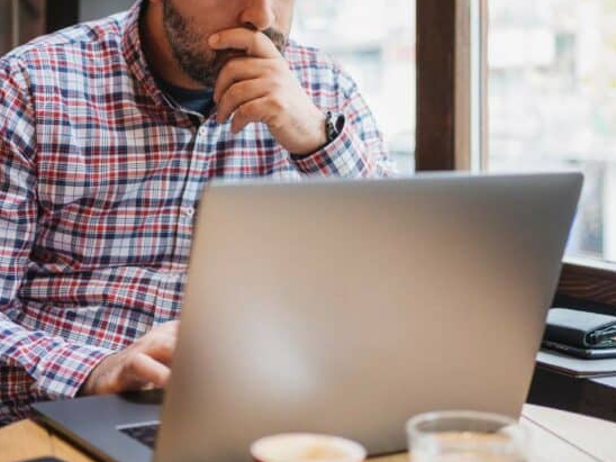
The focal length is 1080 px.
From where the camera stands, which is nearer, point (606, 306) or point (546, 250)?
point (546, 250)

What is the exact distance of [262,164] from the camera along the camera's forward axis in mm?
1818

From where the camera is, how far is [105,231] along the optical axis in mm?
1701

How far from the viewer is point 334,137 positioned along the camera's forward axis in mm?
1680

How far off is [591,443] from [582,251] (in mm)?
1125

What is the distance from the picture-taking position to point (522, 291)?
3.15 ft

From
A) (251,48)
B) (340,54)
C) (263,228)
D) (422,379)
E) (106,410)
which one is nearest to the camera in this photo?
(263,228)

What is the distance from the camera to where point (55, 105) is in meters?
1.67

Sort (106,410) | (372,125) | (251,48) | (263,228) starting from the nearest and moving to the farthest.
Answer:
(263,228) < (106,410) < (251,48) < (372,125)

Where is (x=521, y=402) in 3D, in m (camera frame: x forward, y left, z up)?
(1.03, -0.20, -0.16)

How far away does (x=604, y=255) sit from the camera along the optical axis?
218 cm

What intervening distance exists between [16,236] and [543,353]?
85 cm

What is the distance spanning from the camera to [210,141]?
1773 millimetres

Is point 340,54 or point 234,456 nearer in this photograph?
point 234,456

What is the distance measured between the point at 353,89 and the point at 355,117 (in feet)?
0.22

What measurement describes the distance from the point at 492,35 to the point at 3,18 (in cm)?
180

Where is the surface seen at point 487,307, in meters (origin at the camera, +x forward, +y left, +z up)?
(0.95, -0.16, -0.07)

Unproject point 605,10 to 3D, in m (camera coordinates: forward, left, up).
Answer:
(2.25, -0.62, 0.46)

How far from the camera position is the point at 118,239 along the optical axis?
1.71 metres

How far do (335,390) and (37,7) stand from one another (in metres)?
2.92

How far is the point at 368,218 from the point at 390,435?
0.84ft

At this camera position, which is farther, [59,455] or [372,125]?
[372,125]

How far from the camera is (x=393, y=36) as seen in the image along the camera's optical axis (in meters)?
2.74
